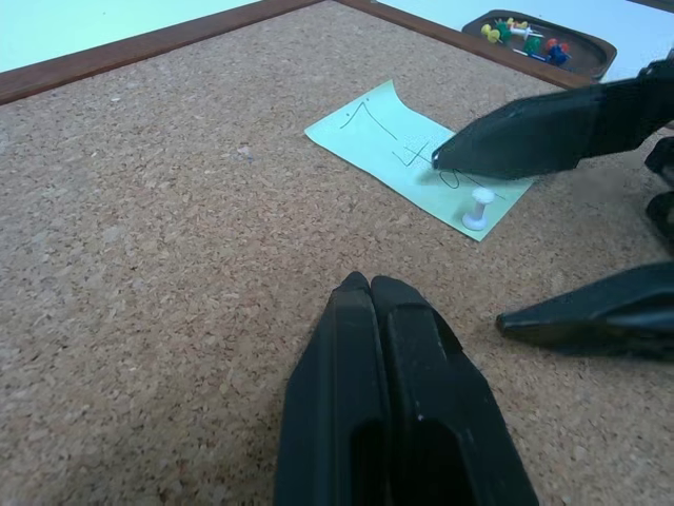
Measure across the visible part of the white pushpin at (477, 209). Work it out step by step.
Physical size ≈ 1.4 cm
Edges: (471, 229), (485, 187)
Apparent size = √((485 − 471)² + (229 − 187)²) = 44 px
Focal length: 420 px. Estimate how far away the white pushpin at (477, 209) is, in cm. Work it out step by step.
Depth = focal length × physical size / apparent size = 420 × 1.4 / 44 = 13.4 cm
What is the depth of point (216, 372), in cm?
9.0
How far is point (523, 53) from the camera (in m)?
0.238
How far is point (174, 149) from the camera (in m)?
0.140
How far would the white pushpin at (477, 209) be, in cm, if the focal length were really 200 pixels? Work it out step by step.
Depth = focal length × physical size / apparent size = 200 × 1.4 / 44 = 6.4 cm
